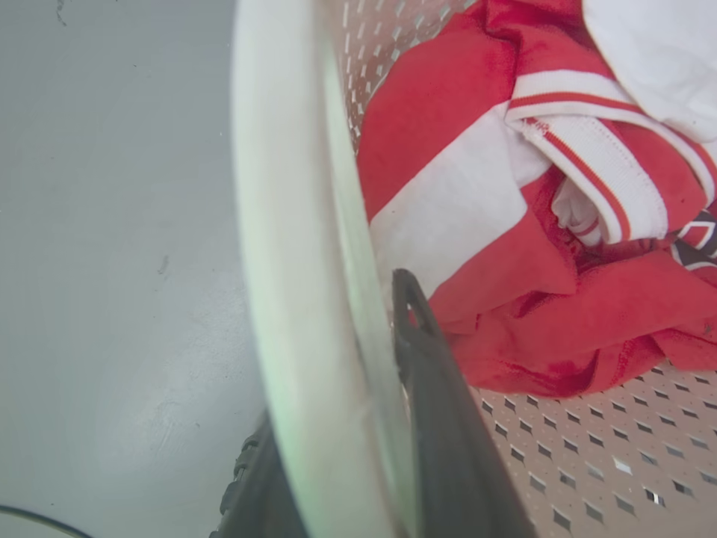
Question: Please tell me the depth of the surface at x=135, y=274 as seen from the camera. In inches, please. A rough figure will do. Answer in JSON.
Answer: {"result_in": 17}

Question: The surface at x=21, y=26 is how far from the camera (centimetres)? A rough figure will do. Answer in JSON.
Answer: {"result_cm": 39}

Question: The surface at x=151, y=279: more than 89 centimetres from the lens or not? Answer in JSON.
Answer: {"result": false}

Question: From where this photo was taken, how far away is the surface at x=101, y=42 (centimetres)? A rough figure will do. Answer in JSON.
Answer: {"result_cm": 40}

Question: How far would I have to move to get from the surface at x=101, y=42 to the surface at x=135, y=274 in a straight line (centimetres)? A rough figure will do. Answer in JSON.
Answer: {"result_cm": 26}

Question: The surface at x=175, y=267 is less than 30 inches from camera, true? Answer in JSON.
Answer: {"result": true}

